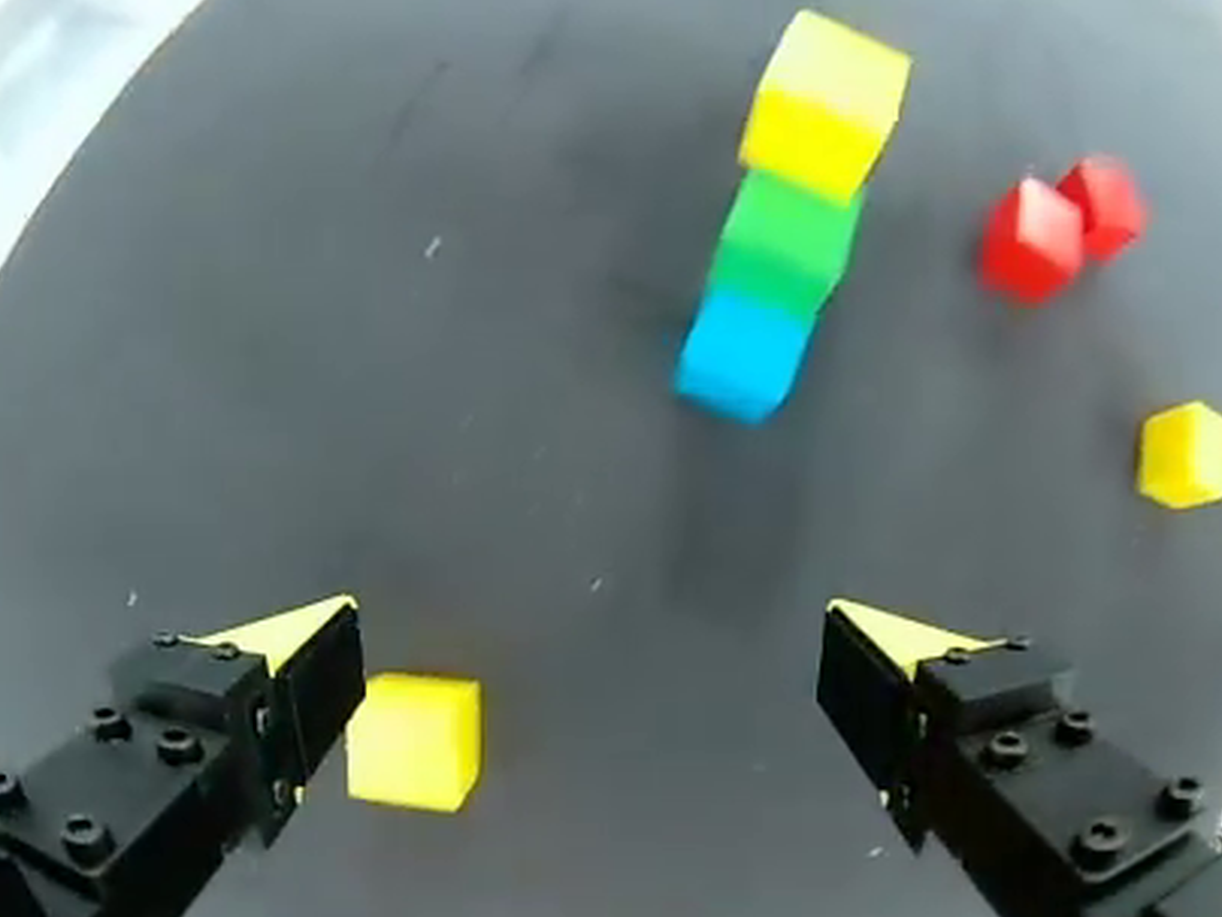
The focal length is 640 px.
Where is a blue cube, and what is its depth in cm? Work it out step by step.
Location: (745, 349)
Edge pixels: (687, 337), (794, 378)
Apparent size = sqrt((794 - 687)^2 + (378 - 337)^2) = 115 px
Physical size: about 3.2 cm
Distance = focal length * physical size / apparent size = 640 * 3.2 / 115 = 17.8 cm
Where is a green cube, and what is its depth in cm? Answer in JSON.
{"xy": [784, 240], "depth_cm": 14.6}
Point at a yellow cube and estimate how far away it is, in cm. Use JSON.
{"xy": [833, 89], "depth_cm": 12.5}
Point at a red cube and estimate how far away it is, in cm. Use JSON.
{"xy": [1032, 240], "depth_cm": 17.8}
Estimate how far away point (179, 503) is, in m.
0.188
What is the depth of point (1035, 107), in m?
0.235
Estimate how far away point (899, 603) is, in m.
0.175
